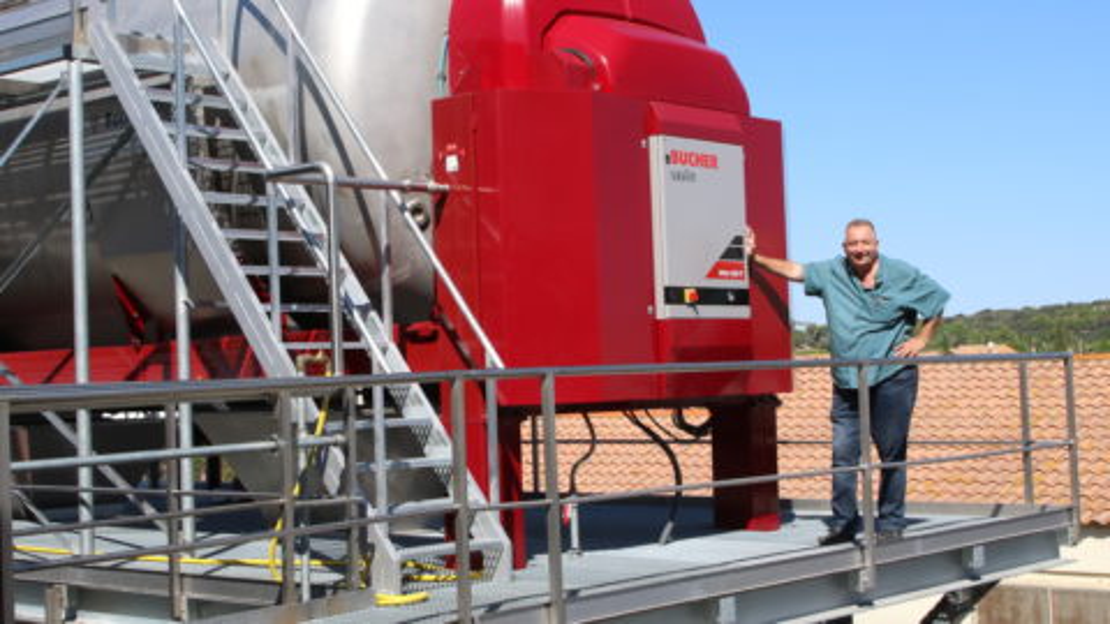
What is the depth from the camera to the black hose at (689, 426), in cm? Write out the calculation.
Edge pixels: (671, 416), (711, 428)
Physical size parallel to the image plane ≈ 27.2 cm
Apparent size = √((711 - 671)² + (428 - 416)²) = 42 px
Focal length ≈ 1590 px
Distance from the camera = focal length × physical size / apparent size = 1590 × 27.2 / 42 = 1029.7 cm
